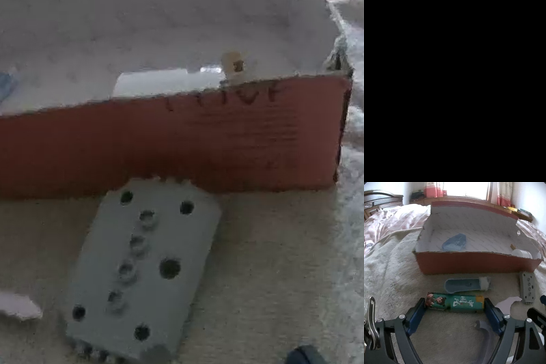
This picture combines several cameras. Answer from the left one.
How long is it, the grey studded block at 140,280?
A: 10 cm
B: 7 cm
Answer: B: 7 cm
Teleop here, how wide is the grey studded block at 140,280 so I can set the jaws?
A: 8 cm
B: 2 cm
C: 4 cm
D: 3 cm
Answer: C: 4 cm
